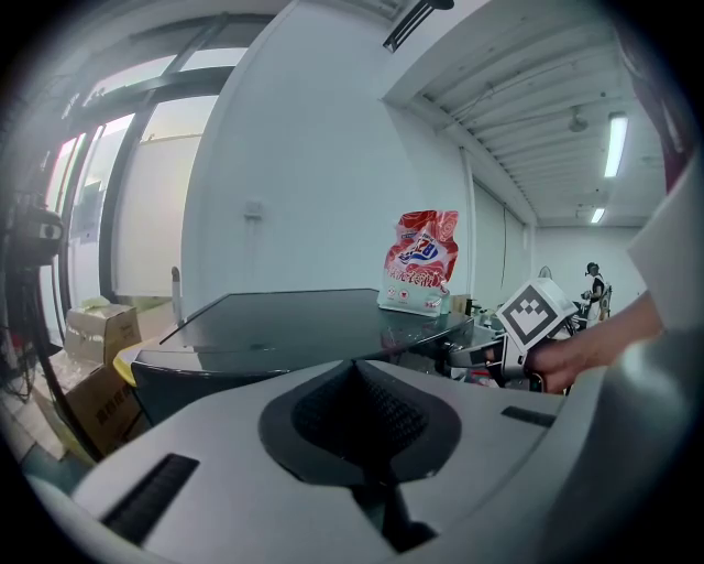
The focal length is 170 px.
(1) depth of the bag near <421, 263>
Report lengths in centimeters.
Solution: ~36.7cm
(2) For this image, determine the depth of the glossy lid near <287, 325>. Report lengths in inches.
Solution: ~11.5in
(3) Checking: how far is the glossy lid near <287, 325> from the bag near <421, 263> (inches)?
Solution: ~12.4in
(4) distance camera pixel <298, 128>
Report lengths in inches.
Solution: ~32.1in
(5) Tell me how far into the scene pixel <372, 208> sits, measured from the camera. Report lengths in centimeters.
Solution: ~108.6cm
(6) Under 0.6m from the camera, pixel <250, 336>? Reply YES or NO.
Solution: YES
